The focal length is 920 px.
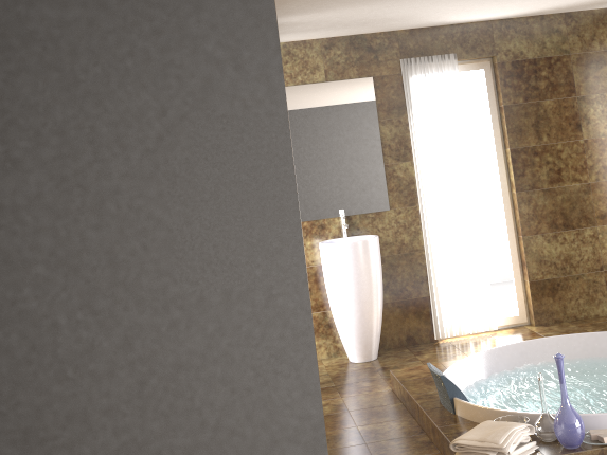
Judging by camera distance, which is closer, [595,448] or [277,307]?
[277,307]

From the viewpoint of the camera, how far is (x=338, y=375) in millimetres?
6837

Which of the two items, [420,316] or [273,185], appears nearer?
[273,185]

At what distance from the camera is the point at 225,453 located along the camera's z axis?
3.52 metres

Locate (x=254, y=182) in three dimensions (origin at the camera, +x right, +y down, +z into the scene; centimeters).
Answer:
(-18, -17, 346)

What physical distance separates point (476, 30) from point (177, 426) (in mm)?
4877

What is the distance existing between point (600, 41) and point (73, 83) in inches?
211

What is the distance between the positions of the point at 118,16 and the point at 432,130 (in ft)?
14.2

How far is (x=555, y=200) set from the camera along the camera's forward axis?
751 cm

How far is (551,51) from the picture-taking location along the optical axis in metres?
7.43

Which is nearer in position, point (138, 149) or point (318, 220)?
point (138, 149)

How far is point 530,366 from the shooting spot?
600 cm

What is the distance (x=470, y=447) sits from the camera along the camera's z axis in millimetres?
4282

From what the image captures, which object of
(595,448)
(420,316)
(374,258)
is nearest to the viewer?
(595,448)

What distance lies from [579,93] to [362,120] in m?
1.84

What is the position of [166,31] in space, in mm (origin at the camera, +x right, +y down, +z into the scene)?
(-517, -736, 3397)

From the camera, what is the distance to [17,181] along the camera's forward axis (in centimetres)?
339

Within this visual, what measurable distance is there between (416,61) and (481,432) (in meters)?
3.67

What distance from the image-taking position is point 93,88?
3.39 metres

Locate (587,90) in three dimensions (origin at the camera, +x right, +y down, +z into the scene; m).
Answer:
(2.36, -1.13, 7.47)

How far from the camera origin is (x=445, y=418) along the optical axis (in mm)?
5040

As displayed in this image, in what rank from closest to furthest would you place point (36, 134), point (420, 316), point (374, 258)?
point (36, 134) → point (374, 258) → point (420, 316)

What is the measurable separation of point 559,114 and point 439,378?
10.6ft
